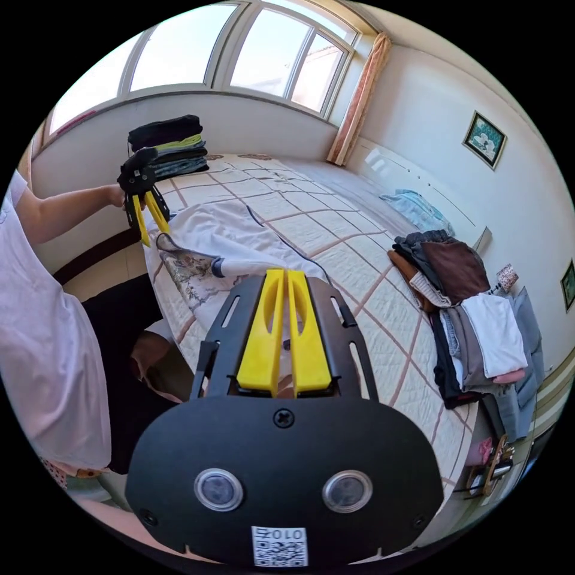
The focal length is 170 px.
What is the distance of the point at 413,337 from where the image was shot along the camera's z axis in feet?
1.332

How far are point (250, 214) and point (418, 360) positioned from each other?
26.58 inches

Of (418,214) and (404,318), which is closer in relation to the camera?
(404,318)

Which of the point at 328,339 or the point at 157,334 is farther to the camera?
the point at 157,334

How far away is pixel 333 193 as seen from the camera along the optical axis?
0.953m

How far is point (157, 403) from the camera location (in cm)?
27.1

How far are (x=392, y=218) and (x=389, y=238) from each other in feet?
1.486

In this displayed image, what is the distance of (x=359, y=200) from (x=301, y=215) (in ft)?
2.299

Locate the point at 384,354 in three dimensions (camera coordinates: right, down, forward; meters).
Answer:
(0.226, 0.144, 0.344)

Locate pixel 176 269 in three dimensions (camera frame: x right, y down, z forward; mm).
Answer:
(-259, -55, 339)

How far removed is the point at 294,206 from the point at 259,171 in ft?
1.606

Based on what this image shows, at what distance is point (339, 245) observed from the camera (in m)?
0.561

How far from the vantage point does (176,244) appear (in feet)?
1.160

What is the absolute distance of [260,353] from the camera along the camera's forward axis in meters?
0.070

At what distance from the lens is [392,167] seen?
58.82 inches

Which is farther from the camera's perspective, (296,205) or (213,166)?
(213,166)

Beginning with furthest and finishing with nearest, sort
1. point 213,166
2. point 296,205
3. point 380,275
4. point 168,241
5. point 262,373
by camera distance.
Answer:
point 213,166
point 296,205
point 380,275
point 168,241
point 262,373

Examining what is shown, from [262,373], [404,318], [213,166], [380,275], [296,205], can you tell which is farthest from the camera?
[213,166]

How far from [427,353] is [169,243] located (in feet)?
2.568

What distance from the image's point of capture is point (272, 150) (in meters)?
1.272

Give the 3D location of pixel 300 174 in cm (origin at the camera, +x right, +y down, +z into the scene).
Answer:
(8.7, -85.4, 103.9)

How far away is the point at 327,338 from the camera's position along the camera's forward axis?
7.5cm

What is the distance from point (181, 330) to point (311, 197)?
819 millimetres
